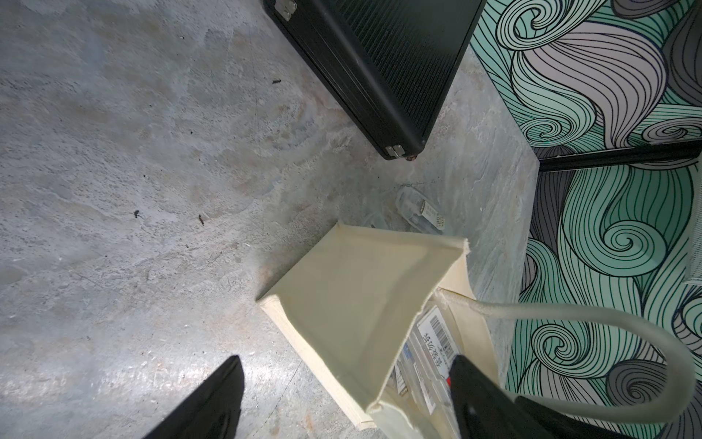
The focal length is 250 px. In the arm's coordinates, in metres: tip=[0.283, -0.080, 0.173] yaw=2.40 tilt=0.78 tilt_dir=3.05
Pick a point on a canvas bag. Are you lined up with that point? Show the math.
Canvas bag: at (353, 288)
Spot straight below the gripper: (234, 278)
Gap right in the image ≈ 0.069 m
Gap up in the image ≈ -0.002 m
Image right, in the arm's axes = (cos(yaw), sin(yaw)) = (cos(2.40), sin(2.40)) = (-0.737, 0.675)
Image up, in the arm's axes = (-sin(yaw), cos(yaw)) = (-0.675, -0.737)
Move = gap right × image right + gap up × image up = 0.069 × (-0.737, 0.675) + (-0.002) × (-0.675, -0.737) = (-0.050, 0.048) m
New position = tip + move = (0.283, -0.080) + (-0.050, 0.048) = (0.233, -0.032) m
Distance to move = √((-0.050)² + 0.048²) = 0.069 m
Lined up (within 0.02 m)? 0.069 ≥ 0.02, so no
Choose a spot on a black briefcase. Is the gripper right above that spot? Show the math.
Black briefcase: at (379, 65)
Spot straight below the gripper: (234, 278)
Gap right in the image ≈ 0.122 m
Gap up in the image ≈ 0.194 m
Image right, in the arm's axes = (cos(yaw), sin(yaw)) = (cos(2.40), sin(2.40)) = (-0.737, 0.675)
Image up, in the arm's axes = (-sin(yaw), cos(yaw)) = (-0.675, -0.737)
Move = gap right × image right + gap up × image up = 0.122 × (-0.737, 0.675) + 0.194 × (-0.675, -0.737) = (-0.221, -0.061) m
New position = tip + move = (0.283, -0.080) + (-0.221, -0.061) = (0.062, -0.141) m
Distance to move = √((-0.221)² + (-0.061)²) = 0.229 m
Lined up (within 0.02 m)? 0.229 ≥ 0.02, so no
